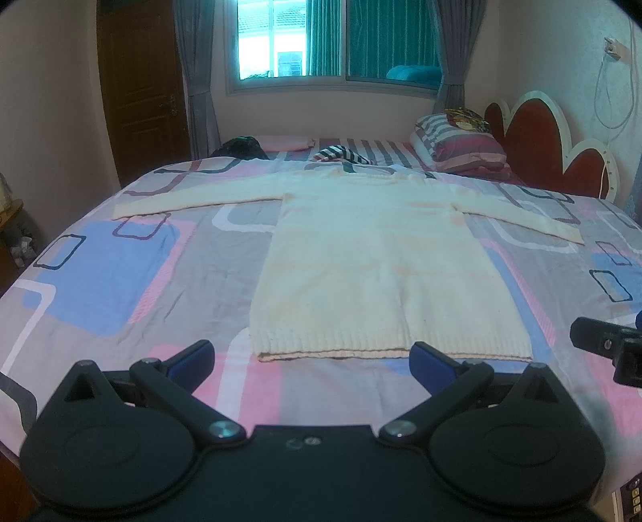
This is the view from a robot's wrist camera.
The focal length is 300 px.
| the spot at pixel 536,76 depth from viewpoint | 121.7 cm |
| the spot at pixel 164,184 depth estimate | 67.8 cm |
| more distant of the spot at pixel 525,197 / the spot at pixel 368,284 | The spot at pixel 525,197 |
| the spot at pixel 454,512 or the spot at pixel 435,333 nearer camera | The spot at pixel 454,512 |
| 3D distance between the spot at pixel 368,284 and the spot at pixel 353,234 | 12.7 cm |
